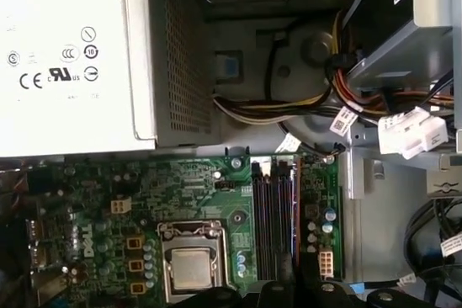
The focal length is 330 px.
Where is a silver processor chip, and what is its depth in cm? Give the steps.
Location: (191, 262)
Edge pixels: (189, 248), (192, 289)
Size in the image = √((192 − 189)² + (289 − 248)²) = 41 px
Real size ≈ 3.3 cm
Depth = focal length × real size / size in the image = 330 × 3.3 / 41 = 26.6 cm
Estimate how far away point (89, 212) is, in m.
0.263
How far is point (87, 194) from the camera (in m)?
0.262
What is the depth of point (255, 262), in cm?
26.7
